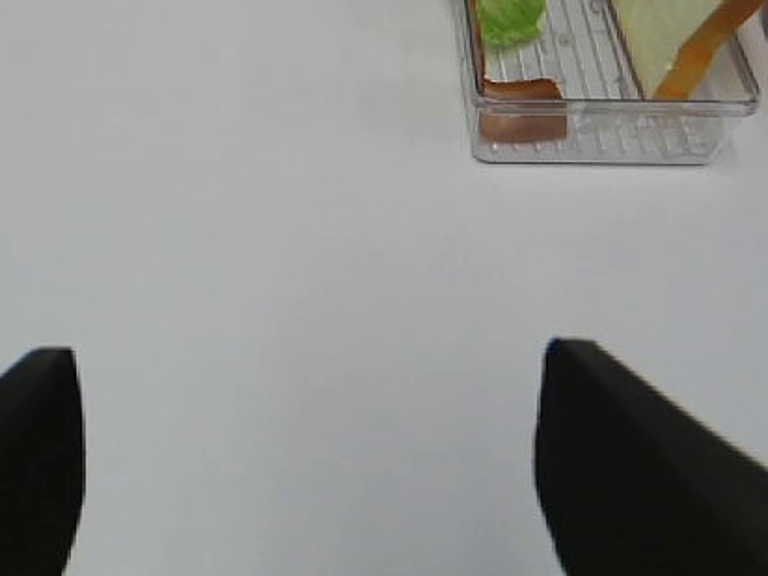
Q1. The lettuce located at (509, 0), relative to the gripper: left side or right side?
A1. right

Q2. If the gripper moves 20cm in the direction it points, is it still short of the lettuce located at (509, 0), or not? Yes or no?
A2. yes

